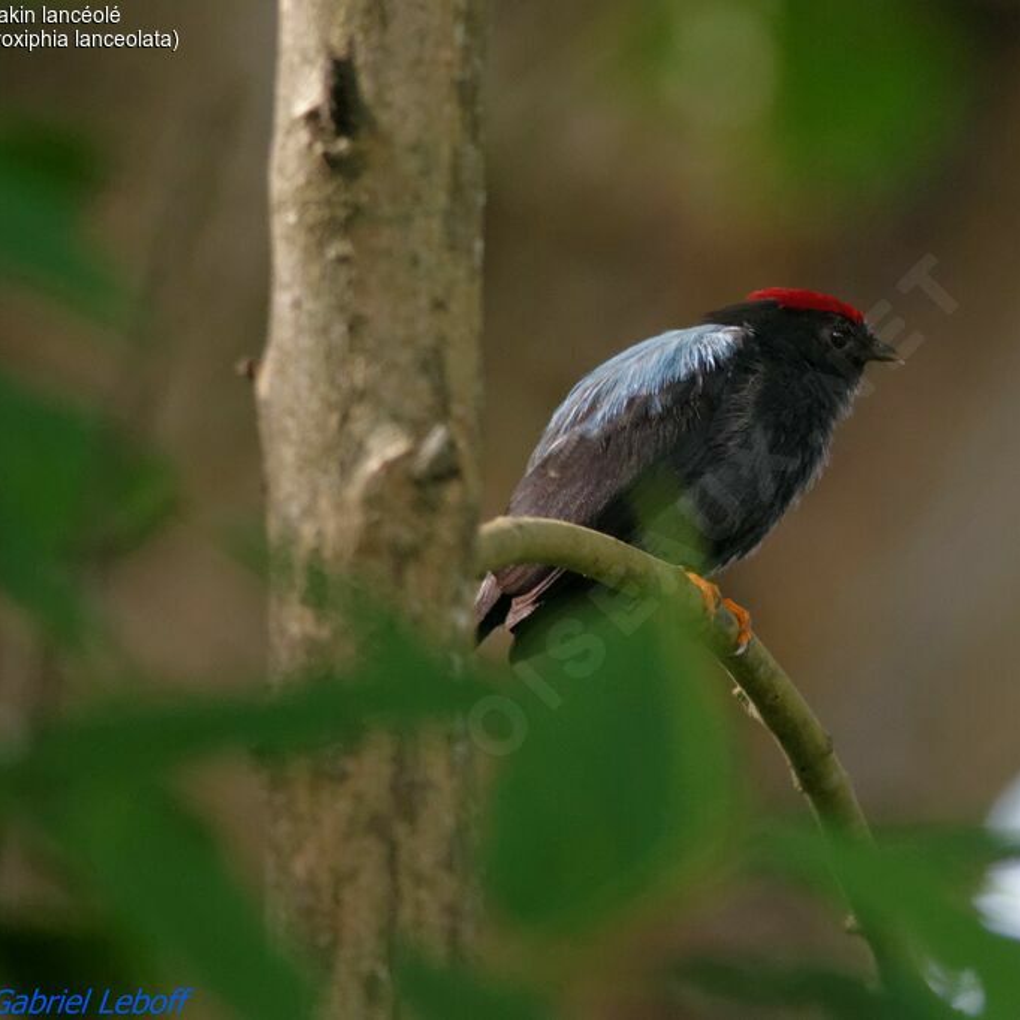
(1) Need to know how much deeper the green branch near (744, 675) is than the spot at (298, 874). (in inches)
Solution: 7.7
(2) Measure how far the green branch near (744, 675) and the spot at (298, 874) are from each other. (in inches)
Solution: 8.2
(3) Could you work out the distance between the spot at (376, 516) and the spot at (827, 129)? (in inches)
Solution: 3.4
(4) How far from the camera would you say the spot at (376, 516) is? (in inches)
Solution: 15.3
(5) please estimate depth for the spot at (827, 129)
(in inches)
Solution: 15.3
